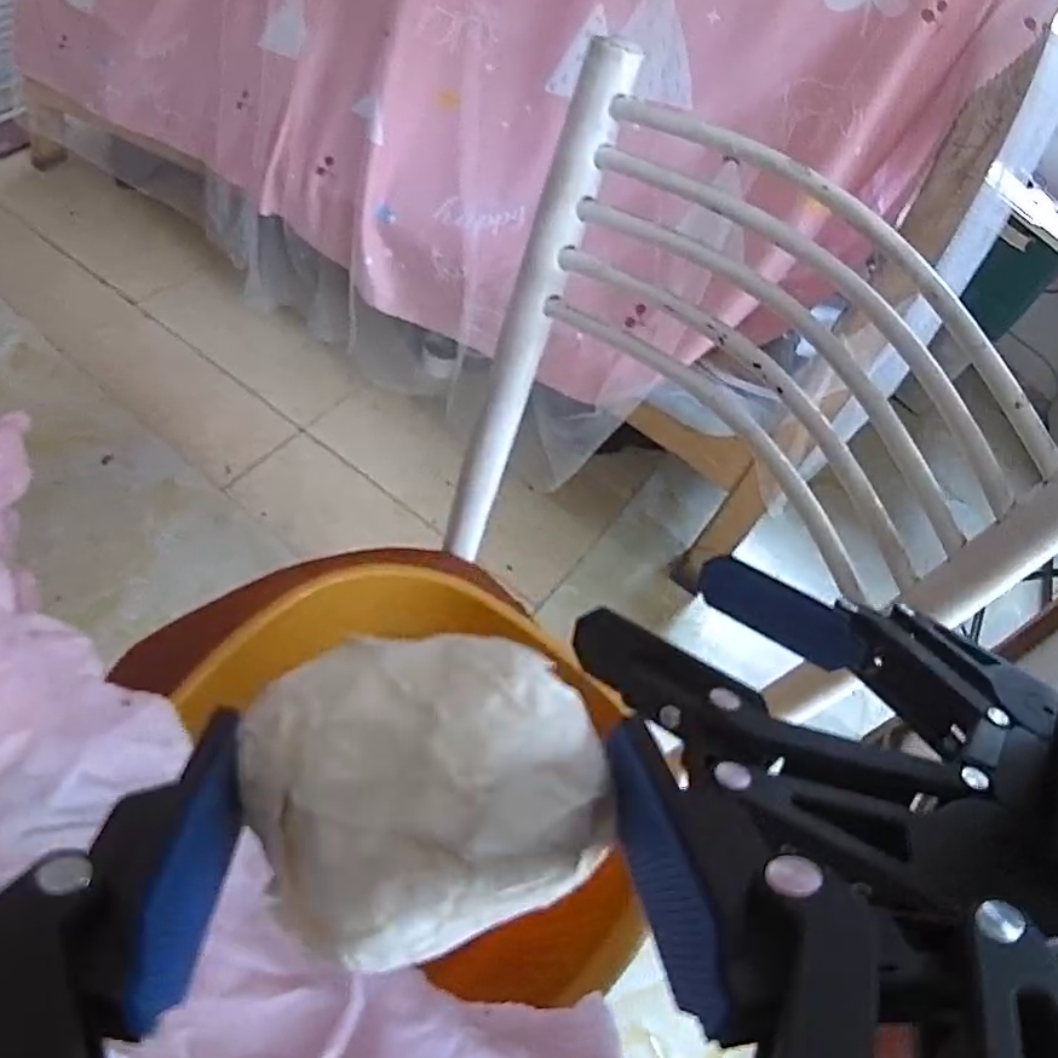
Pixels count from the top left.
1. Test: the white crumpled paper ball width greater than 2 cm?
yes
